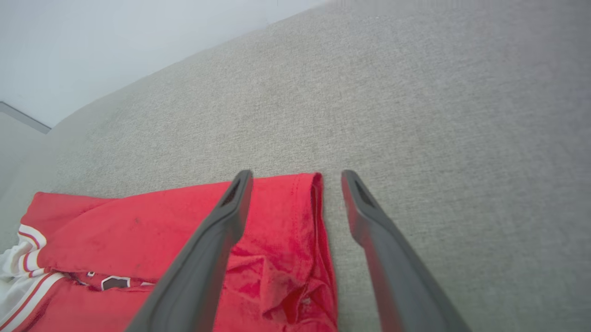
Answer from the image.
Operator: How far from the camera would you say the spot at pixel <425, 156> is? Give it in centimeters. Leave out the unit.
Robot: 16.6
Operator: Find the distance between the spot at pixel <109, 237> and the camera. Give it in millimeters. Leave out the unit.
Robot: 216
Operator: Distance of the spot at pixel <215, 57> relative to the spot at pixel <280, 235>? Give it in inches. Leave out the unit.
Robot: 13.3
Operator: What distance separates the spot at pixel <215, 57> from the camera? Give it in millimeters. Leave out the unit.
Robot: 378
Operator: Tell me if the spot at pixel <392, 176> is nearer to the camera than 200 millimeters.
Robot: yes
